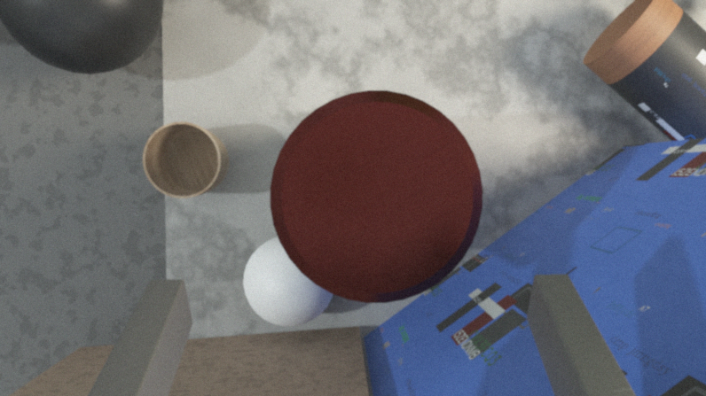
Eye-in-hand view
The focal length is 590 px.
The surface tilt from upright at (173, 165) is 90 deg.
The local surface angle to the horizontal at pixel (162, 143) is 86 deg.
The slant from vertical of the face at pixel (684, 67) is 77 deg.
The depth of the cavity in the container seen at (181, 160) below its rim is 1 inch.
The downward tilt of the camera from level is 87 deg.
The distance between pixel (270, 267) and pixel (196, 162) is 3 inches.
